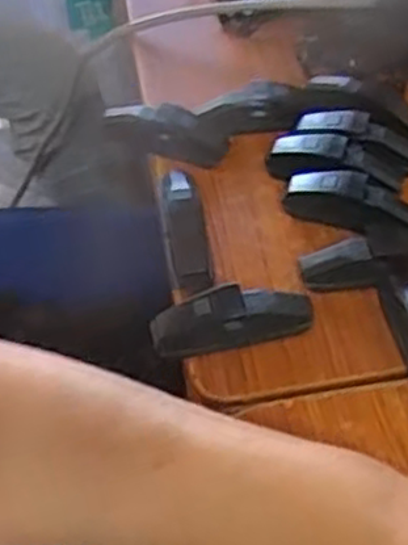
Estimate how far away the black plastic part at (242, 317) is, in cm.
39.1
